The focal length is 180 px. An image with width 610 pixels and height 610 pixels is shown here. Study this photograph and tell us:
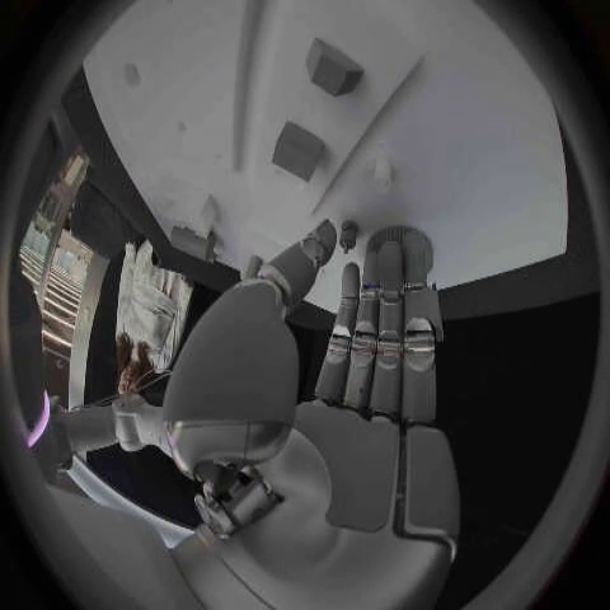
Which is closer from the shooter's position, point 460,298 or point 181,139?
point 181,139

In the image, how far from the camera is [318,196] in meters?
0.113

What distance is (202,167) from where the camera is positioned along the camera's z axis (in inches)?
4.30

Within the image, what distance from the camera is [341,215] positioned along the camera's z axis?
132 mm

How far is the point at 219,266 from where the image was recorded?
0.333 meters

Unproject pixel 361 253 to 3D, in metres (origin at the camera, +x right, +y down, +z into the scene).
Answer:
(0.055, -0.043, 0.170)

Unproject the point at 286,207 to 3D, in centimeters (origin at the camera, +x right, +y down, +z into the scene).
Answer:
(-1.8, -6.6, 13.6)

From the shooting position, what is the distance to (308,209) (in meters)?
0.129

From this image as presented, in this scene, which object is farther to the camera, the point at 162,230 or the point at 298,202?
the point at 162,230

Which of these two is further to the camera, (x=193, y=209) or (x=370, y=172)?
(x=193, y=209)

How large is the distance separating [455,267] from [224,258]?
0.331 m

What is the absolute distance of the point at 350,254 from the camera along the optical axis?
0.177m

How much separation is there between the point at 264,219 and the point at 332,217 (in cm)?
6.7

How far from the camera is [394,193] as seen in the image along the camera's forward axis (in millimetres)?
98

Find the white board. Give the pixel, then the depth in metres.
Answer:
(420, 141), 0.063 metres

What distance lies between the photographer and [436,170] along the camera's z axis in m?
0.072

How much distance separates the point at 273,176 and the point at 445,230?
133 mm

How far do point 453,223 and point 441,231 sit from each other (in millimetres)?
12
